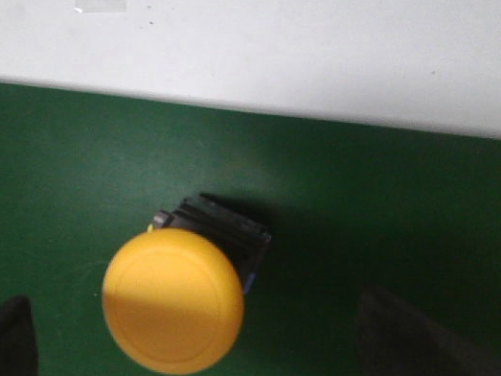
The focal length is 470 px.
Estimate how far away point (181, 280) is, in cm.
12.4
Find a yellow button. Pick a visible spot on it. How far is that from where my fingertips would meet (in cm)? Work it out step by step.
Where the fingertips would meet: at (203, 328), depth ~ 11.7 cm
Yellow button: at (171, 289), depth ~ 12.5 cm
Ahead = object depth - fingertip depth = 12.5 - 11.7 = 0.8 cm
Right of the fingertips ~ -0.8 cm
Down from the fingertips ~ -0.8 cm
Distance = sqrt(ahead**2 + right**2 + down**2) = sqrt(0.8**2 + (-0.8)**2 + (-0.8)**2) = 1.4 cm
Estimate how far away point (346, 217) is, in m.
0.18
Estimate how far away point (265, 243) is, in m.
0.18
